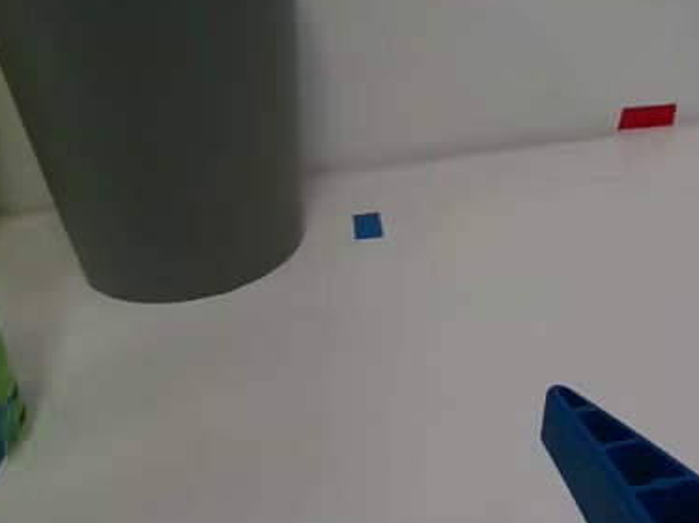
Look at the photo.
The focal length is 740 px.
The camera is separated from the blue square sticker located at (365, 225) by 51.6cm.
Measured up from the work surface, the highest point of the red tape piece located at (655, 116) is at 1.7cm.
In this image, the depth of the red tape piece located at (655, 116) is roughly 59.9cm.
